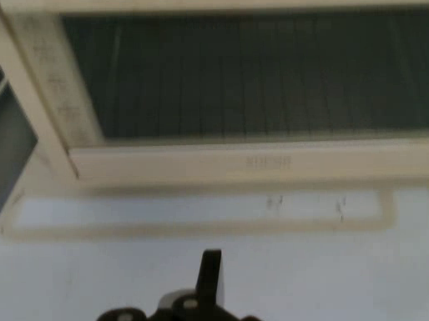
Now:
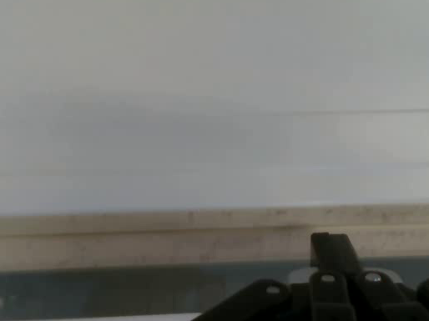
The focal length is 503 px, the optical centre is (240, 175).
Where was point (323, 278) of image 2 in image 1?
on the gripper
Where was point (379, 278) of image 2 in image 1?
on the gripper
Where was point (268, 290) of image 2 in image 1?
on the gripper
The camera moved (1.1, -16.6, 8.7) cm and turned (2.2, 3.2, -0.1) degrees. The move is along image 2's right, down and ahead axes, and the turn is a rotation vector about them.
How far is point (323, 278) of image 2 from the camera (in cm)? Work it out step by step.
Same point in image 1: it moves with the camera, so can't triangulate
Depth ≈ 13.7 cm
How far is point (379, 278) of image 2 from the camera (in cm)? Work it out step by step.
Same point in image 1: it moves with the camera, so can't triangulate
Depth ≈ 13.7 cm
